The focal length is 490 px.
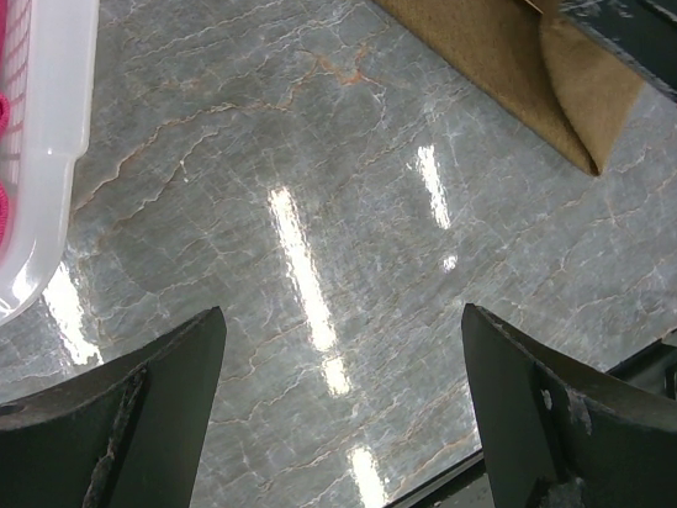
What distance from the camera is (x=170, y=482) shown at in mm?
104

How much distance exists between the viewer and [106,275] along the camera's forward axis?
255mm

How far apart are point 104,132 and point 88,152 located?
1.3cm

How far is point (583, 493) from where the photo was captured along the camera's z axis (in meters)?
0.073

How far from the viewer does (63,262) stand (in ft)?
0.809

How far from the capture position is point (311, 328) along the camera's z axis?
1.011ft

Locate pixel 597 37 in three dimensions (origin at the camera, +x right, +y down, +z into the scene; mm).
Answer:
(128, -107, 235)

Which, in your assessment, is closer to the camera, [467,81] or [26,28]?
[26,28]

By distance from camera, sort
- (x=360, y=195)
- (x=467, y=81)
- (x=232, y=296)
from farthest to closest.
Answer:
(x=467, y=81) > (x=360, y=195) > (x=232, y=296)

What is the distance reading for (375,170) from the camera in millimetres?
312

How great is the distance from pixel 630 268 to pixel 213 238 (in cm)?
37.1

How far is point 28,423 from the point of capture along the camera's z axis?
6.4cm

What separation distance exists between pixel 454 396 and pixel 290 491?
138 millimetres

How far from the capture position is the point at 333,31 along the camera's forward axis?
0.288 metres

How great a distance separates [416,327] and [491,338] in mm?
226

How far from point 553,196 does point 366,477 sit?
10.13 inches

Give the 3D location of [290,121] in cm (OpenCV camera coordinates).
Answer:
(-2.8, -7.8, 28.5)

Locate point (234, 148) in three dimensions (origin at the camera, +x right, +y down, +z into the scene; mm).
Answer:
(-59, -60, 274)

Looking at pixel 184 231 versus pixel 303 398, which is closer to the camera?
pixel 184 231

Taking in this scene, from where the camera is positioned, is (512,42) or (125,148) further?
(512,42)

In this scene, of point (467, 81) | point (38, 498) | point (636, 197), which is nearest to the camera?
point (38, 498)

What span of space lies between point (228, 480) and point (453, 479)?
0.596 ft

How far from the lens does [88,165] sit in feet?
0.805
